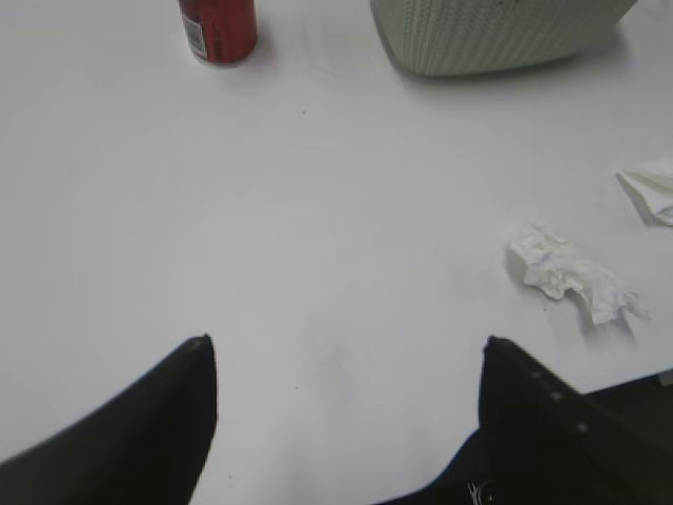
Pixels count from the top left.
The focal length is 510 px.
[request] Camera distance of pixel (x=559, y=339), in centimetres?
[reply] ~34.0 centimetres
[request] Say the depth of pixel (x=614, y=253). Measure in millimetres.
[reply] ~368 millimetres
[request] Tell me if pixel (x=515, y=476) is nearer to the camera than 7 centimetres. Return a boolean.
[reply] false
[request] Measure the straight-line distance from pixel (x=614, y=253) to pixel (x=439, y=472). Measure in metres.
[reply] ~0.197 metres
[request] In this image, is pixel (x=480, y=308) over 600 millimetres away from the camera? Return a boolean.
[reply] false
